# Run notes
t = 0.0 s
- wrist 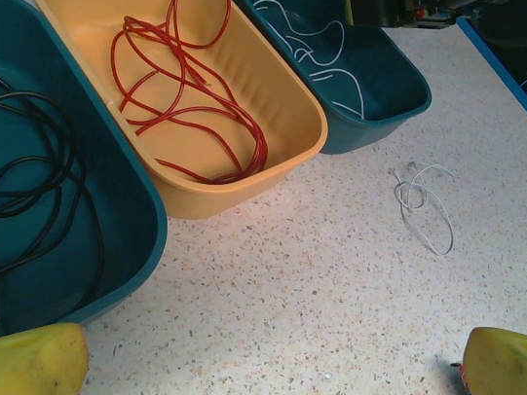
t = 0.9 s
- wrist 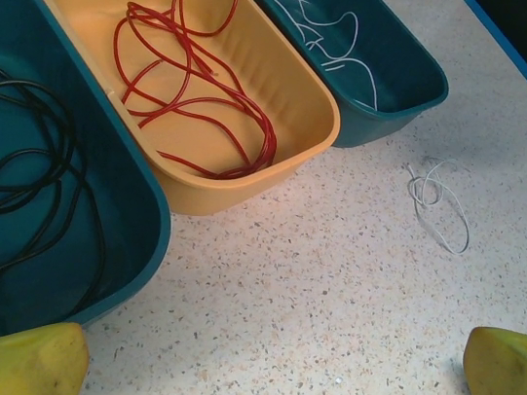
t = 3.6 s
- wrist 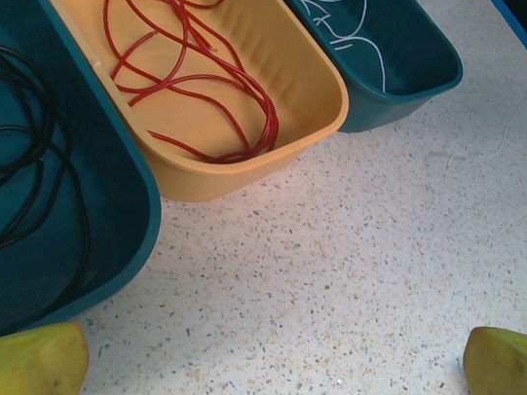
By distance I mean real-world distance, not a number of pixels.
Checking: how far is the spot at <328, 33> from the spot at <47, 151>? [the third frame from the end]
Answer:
365 millimetres
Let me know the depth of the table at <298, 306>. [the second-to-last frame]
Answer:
275 millimetres
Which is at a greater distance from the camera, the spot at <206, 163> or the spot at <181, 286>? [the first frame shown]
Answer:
the spot at <206, 163>
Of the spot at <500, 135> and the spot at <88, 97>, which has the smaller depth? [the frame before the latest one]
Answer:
the spot at <88, 97>
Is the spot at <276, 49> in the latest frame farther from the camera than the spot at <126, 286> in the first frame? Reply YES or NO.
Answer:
YES
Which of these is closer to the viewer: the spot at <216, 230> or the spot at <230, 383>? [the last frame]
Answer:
the spot at <230, 383>
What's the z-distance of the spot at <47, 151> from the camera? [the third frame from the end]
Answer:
279 millimetres
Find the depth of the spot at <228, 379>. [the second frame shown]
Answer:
233 millimetres
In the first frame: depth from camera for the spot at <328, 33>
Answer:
488 millimetres
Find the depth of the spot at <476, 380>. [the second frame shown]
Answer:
87 millimetres
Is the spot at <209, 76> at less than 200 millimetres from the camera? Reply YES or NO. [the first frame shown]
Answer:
NO
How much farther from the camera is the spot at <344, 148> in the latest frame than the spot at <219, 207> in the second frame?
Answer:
79 millimetres
